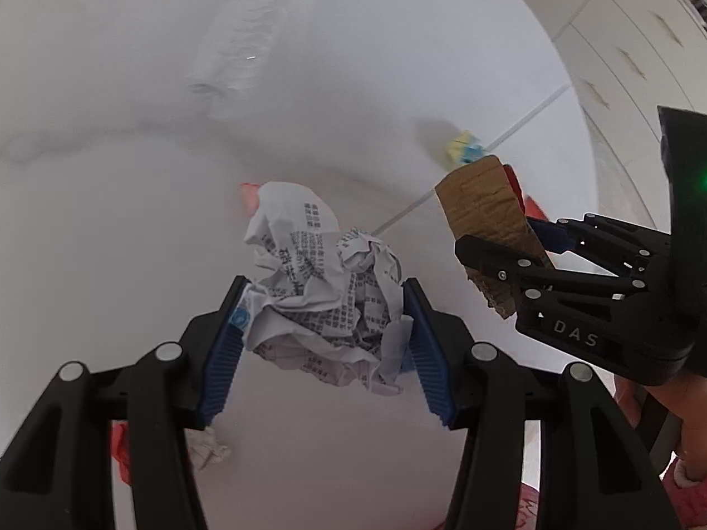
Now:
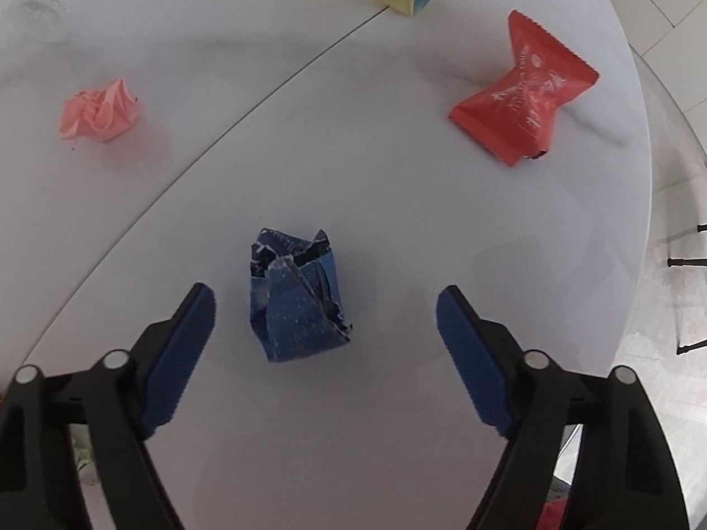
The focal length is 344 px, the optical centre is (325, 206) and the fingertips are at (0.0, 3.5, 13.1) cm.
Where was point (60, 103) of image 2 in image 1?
[226, 182]
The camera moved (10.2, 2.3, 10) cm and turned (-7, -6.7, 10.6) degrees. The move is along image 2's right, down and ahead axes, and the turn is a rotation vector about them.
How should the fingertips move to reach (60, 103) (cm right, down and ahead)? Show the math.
Match in image 1: (226, 182)
Lens distortion: too large to triangulate
Depth by eye ~ 14.5 cm
Right of the camera ~ -15.0 cm
Down from the camera ~ -5.8 cm
From the fingertips = (right, down, depth) - fingertips = (-15.0, -5.8, 14.5) - (0.0, 3.5, 13.1) = (-15.0, -9.3, 1.4) cm
If I closed now, would that point be between the fingertips? no
